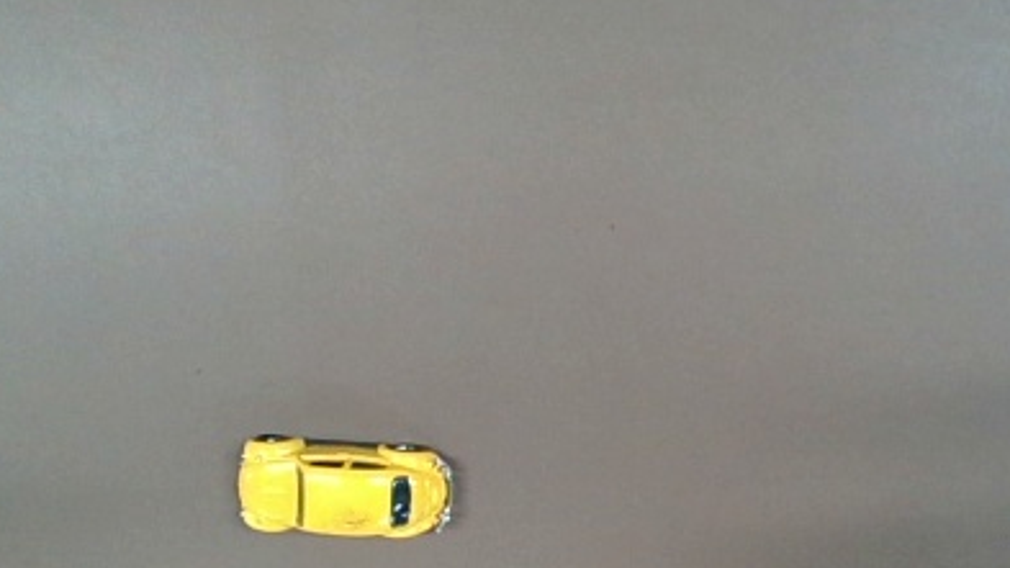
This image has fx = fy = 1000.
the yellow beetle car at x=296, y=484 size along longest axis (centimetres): 10.5
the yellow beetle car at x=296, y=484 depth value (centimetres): 49.3
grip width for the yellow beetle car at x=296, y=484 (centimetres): 4.6
